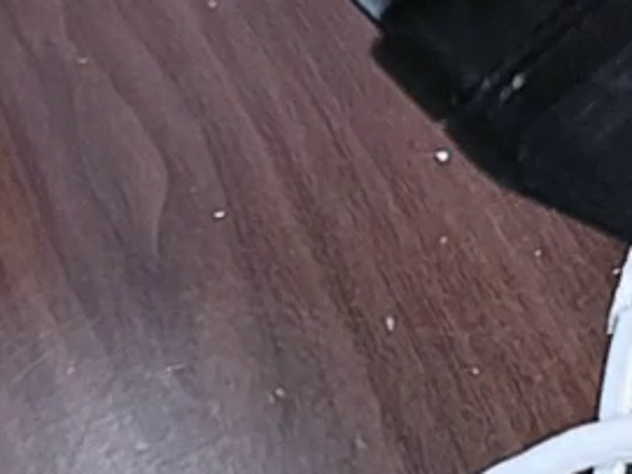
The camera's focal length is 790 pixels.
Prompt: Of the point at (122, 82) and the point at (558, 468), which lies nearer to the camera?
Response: the point at (558, 468)

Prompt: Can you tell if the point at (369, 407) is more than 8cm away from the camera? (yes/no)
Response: yes

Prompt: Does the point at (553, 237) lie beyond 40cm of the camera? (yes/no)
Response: no

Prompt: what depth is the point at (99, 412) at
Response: 19.6cm

